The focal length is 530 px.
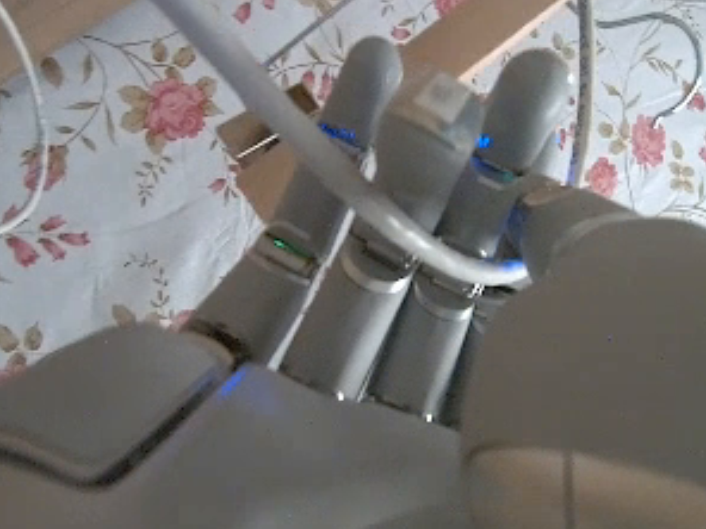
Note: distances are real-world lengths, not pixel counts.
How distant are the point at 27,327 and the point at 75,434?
0.534 meters

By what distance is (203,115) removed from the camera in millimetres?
560

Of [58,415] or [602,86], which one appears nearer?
[58,415]

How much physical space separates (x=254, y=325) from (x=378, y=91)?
58 mm

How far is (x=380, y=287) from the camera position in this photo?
11.3 cm

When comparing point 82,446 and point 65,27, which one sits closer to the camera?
point 82,446

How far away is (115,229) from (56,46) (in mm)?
153

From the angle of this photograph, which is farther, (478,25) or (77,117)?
(77,117)

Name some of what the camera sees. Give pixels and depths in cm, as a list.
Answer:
- slat [480, 29]: 23.5 cm

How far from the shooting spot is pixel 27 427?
0.212ft

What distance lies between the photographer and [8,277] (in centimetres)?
52.4

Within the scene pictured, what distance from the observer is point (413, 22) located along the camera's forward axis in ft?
1.993

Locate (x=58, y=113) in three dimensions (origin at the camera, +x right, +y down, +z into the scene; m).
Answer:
(-0.266, -0.127, 0.531)

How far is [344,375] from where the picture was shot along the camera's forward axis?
0.107 meters

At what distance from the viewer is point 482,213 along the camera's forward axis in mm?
110

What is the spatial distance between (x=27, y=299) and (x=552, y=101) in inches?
21.34

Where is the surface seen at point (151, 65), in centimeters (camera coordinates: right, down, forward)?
(-19.0, -17.7, 54.9)

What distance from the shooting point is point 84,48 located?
0.535 metres
